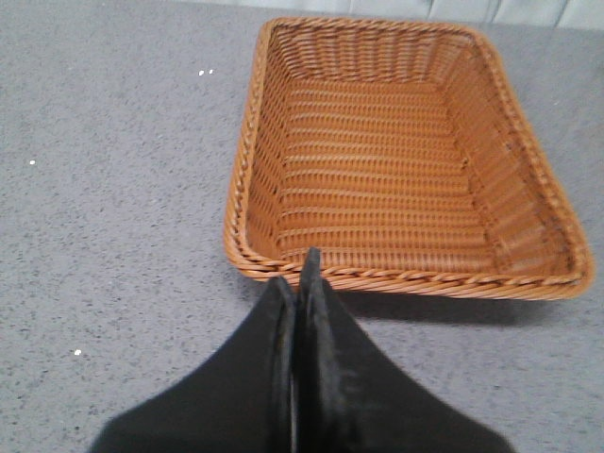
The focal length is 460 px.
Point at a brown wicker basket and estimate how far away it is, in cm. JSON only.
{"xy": [391, 156], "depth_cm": 44.1}
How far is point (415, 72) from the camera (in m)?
0.527
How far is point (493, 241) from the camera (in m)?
0.375
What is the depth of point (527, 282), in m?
0.291
